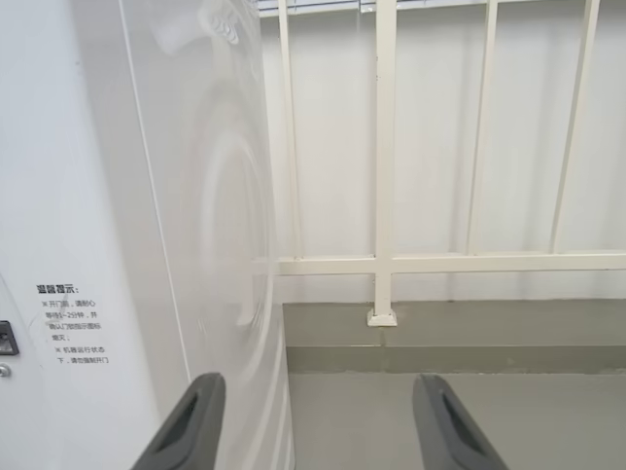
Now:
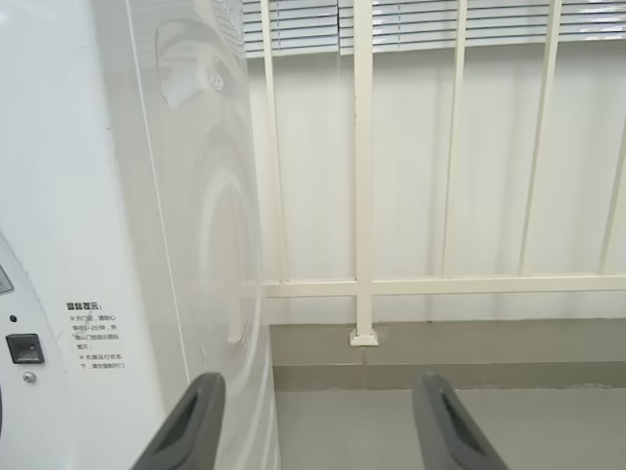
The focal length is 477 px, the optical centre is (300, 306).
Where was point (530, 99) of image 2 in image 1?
[566, 61]
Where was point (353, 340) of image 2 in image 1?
[370, 320]
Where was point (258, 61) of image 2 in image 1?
[272, 21]
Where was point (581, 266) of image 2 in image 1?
[616, 243]
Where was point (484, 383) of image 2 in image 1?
[510, 367]
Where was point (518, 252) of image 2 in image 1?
[548, 228]
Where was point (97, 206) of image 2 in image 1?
[68, 167]
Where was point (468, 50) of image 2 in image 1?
[500, 6]
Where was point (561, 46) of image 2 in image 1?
[603, 2]
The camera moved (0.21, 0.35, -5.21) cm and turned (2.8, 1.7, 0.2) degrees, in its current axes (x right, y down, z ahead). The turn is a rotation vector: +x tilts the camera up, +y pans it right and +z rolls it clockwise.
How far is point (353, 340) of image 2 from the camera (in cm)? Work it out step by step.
In image 1: (370, 320)
Lens distortion: small
Without the rotation = (370, 320) rotated by (-2.8, -1.7, -0.2) degrees = (356, 343)
Parallax in x = 356 - 353 = 3 px, too small to triangulate
Depth by eye ≈ 114.4 cm
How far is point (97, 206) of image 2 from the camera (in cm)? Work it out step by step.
In image 1: (68, 167)
Lens distortion: small
Without the rotation = (68, 167) rotated by (-2.8, -1.7, -0.2) degrees = (53, 191)
Parallax in x = 53 - 97 = -44 px
Pixels from centre = 53 - 300 = -247 px
Depth = (focal length * move right - pixels from centre * move ahead) / parallax = (477 * 0.21 - (-247) * (-5.21)) / (-44) = (100.17 - 1286.87) / (-44) = -1186.7 / (-44) = 27.0 cm
